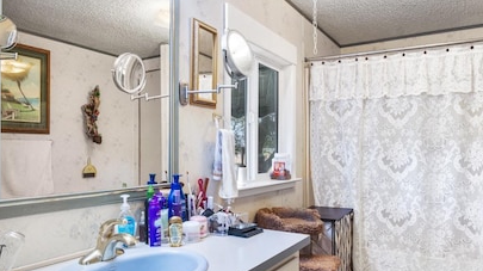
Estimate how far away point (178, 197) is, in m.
1.546
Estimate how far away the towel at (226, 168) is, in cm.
188.2
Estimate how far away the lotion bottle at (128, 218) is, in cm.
136.4
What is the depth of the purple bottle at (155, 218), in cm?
142.7
